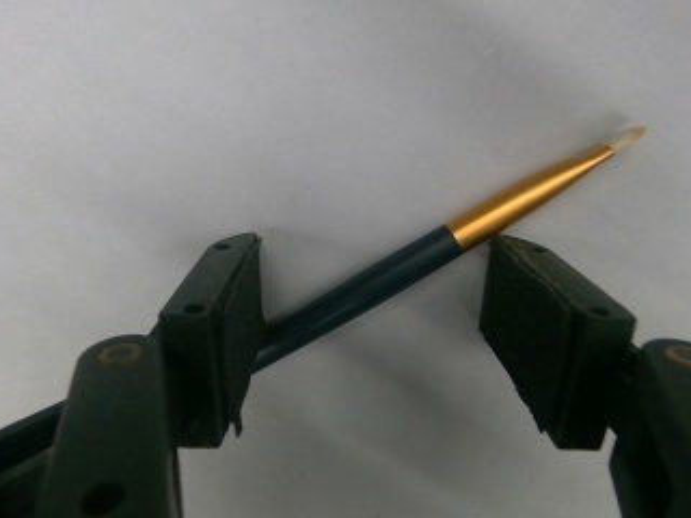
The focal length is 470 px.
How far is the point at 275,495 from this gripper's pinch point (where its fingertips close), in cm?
5.6

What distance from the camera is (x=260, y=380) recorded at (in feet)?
0.354

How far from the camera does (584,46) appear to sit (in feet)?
0.313

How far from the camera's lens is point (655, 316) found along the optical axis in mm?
105

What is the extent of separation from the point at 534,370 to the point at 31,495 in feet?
0.240

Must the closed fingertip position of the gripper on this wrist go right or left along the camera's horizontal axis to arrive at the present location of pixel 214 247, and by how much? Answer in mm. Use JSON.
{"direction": "left", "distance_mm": 32}

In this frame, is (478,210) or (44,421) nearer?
(44,421)

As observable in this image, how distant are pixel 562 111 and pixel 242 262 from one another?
0.072 meters

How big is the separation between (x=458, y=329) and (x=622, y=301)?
1.45 inches

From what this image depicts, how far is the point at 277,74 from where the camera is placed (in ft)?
0.315

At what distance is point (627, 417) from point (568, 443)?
0.033 ft

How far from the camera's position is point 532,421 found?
0.110m

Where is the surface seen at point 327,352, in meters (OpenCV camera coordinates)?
(-0.004, 0.021, 0.107)

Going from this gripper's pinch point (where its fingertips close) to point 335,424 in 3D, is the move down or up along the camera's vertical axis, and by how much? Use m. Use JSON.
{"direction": "down", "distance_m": 0.032}

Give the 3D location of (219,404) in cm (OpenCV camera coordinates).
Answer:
(-1.9, 2.1, 6.8)

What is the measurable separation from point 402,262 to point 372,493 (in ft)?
0.188

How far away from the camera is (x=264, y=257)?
0.103 m

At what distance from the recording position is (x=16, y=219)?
0.331 ft

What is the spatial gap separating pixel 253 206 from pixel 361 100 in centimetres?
3.2

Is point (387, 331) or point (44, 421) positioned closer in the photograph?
point (44, 421)

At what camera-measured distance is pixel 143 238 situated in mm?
102

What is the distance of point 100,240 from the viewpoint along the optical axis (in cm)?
10.2

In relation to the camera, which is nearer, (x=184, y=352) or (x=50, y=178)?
(x=184, y=352)

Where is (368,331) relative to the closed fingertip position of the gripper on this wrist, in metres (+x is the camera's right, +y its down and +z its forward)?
(-0.001, 0.010, -0.007)

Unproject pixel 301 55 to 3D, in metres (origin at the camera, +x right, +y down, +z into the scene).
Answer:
(-0.009, -0.042, 0.096)
